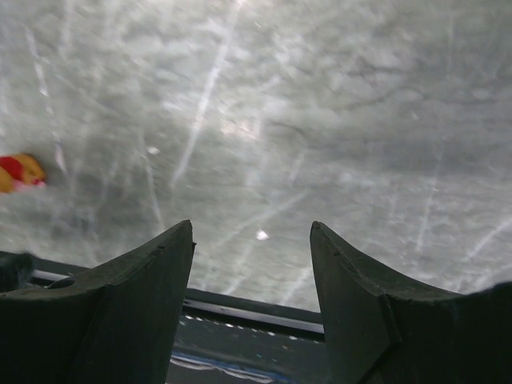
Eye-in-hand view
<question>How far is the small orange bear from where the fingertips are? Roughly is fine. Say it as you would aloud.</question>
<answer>Two hundred fourteen millimetres.</answer>
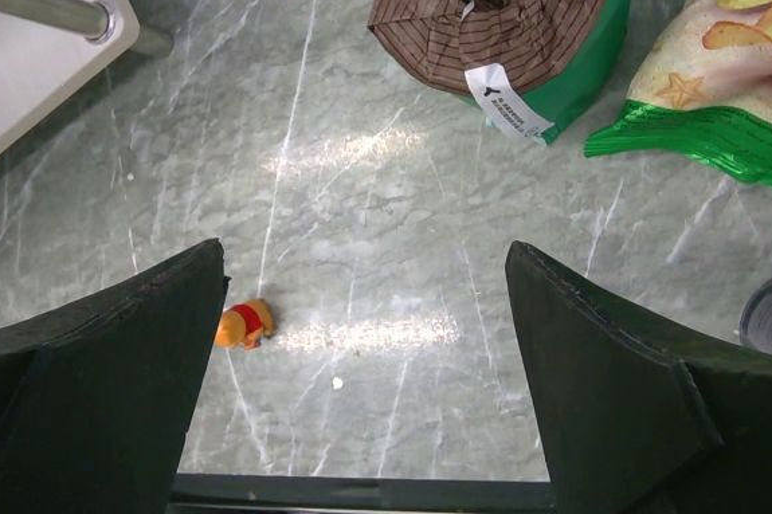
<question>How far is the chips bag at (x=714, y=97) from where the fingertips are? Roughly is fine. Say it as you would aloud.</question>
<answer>One hundred ninety-seven millimetres.</answer>
